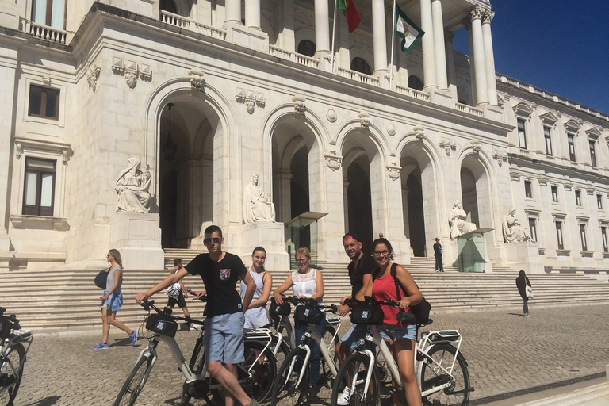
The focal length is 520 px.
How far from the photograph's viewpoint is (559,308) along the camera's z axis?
21141 mm

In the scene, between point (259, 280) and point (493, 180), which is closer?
point (259, 280)

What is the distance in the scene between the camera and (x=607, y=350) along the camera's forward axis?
386 inches

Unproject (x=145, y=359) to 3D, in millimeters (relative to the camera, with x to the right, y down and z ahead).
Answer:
(-1488, 1466, 4840)

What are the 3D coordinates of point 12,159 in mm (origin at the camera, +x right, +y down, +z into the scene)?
(-10967, -1622, 19406)

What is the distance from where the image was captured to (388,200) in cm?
2577

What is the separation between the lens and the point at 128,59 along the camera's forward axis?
19047 millimetres

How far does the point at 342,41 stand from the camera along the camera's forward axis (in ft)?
96.4

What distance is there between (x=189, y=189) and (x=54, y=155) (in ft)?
21.2

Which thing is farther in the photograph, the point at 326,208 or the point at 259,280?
the point at 326,208

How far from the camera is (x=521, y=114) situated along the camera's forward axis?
4003 centimetres

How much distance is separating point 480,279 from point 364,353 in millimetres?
19766

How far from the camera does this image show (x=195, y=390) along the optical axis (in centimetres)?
513

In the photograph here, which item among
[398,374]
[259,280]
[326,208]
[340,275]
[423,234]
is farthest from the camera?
[423,234]

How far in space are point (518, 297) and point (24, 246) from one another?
66.3 ft

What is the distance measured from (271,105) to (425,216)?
11161 millimetres

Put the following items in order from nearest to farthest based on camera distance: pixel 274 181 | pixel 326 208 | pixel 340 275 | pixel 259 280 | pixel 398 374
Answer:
pixel 398 374, pixel 259 280, pixel 340 275, pixel 326 208, pixel 274 181

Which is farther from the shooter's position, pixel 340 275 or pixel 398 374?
pixel 340 275

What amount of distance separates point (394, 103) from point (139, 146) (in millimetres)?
13679

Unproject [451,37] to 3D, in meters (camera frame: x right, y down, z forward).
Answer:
(9.84, -11.06, 34.59)

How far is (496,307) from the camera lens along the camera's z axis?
20625 millimetres

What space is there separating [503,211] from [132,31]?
895 inches

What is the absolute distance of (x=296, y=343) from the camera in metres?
6.16
